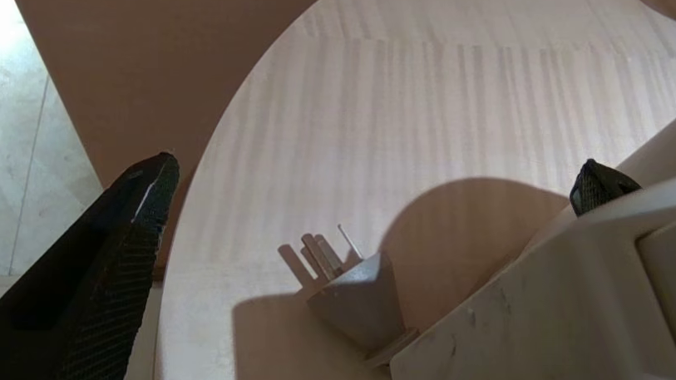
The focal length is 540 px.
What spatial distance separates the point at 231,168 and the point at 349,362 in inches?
4.04

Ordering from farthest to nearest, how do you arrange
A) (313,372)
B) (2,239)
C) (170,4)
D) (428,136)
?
(2,239), (170,4), (428,136), (313,372)

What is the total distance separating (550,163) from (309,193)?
0.145 m

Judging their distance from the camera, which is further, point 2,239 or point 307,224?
point 2,239

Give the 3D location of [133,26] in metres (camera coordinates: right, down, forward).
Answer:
(-0.190, -0.152, 0.499)

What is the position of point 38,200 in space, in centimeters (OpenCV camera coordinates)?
(-62.9, 2.3, 111.6)

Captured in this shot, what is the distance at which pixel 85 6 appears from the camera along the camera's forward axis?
0.474m

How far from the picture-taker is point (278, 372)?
0.686ft

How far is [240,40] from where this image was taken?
20.49 inches

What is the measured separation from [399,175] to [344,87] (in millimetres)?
59

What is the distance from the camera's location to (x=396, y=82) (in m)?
0.311

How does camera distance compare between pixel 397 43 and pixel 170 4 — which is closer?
pixel 397 43

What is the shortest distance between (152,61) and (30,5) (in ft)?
0.378

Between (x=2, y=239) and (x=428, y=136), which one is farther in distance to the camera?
(x=2, y=239)

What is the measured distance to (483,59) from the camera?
13.20 inches

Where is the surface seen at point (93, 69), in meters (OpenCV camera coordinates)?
(-0.252, -0.124, 0.552)

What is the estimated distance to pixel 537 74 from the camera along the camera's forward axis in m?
0.337

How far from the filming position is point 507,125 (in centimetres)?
31.5

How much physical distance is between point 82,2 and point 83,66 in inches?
3.77

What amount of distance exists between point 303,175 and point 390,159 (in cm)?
5.0

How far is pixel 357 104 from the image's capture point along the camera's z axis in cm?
29.4

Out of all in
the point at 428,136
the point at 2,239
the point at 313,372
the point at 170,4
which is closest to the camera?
the point at 313,372

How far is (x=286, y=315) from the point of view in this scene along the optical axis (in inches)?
8.72
